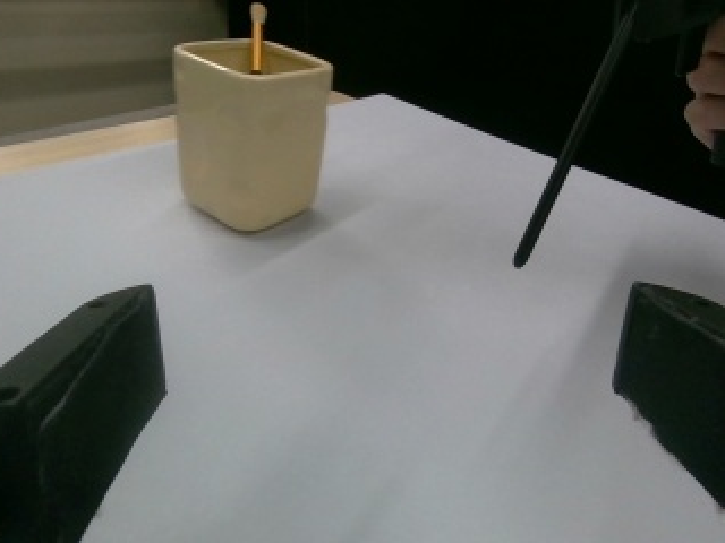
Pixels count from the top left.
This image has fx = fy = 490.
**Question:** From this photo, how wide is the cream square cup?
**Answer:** I'd say 9.7 centimeters.

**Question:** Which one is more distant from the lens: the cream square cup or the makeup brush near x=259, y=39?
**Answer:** The makeup brush is more distant.

